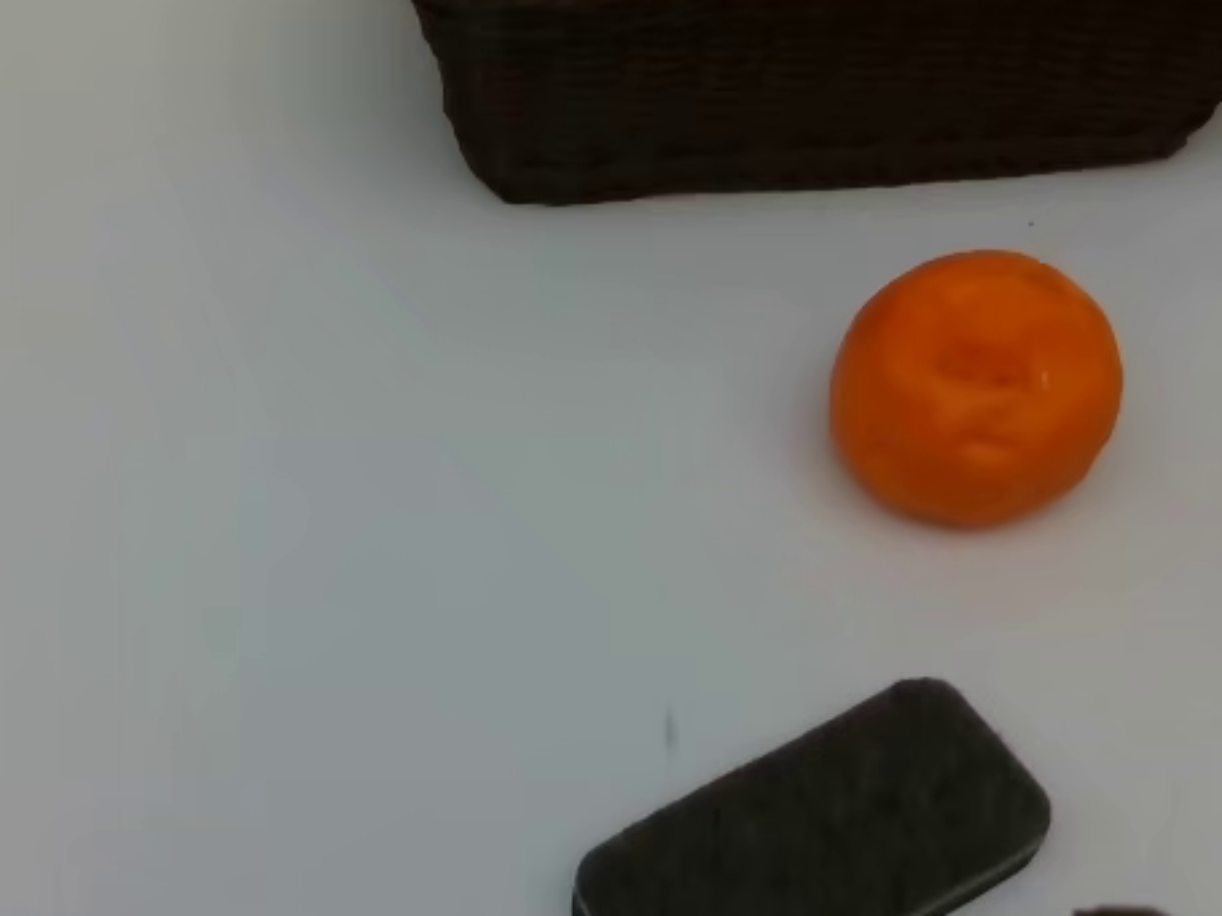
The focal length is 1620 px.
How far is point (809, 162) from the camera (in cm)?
51.3
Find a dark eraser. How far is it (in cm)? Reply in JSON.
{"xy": [847, 839], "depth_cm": 38.2}
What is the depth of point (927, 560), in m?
0.447
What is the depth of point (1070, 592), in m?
0.441
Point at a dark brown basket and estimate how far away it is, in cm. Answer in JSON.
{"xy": [619, 55], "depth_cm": 46.3}
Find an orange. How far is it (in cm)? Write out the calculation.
Location: (978, 377)
Opposite edges: (976, 253), (976, 525)
Size in the image = 525 - 253 = 272 px
Real size ~ 7.3 cm
Distance from the camera = focal length * real size / size in the image = 1620 * 7.3 / 272 = 43.5 cm
